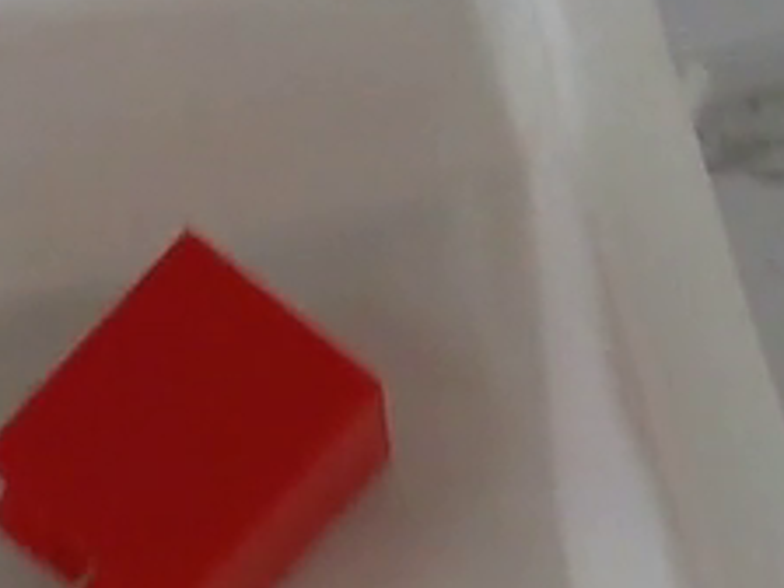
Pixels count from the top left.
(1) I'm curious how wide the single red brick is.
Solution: 4.2 cm.
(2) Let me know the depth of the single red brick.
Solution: 16.2 cm.
